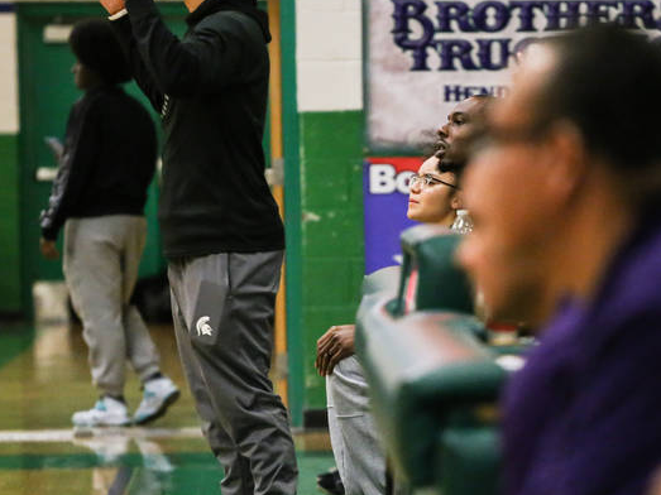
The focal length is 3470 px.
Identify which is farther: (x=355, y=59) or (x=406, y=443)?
(x=355, y=59)

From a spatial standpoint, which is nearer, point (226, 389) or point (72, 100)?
point (226, 389)

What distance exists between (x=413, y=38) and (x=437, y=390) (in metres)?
10.6

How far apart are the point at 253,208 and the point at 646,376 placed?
18.9 feet

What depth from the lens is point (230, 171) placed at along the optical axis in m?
9.08

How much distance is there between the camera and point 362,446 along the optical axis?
31.6ft

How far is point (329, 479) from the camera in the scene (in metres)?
11.9

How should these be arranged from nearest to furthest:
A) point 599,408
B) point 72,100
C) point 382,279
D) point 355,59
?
point 599,408 → point 382,279 → point 355,59 → point 72,100

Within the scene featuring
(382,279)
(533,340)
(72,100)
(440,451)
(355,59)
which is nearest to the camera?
(440,451)

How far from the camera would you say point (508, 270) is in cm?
385

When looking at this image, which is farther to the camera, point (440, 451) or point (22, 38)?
point (22, 38)

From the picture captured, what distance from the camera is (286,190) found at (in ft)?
49.9

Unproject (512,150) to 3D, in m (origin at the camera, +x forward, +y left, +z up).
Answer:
(3.77, -0.20, 0.11)

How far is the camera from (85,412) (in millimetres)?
16009

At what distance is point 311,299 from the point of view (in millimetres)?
15091

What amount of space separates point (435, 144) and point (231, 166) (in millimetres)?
1628

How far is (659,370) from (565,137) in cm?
41

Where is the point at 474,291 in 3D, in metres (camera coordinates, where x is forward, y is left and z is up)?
(5.80, -0.24, -0.07)

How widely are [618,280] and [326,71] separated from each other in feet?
37.4

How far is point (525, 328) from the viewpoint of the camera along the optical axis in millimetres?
5703

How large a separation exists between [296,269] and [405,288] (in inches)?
361

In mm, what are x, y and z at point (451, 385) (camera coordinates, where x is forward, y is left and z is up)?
(4390, -154, -175)

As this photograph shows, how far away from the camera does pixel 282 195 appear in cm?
1528
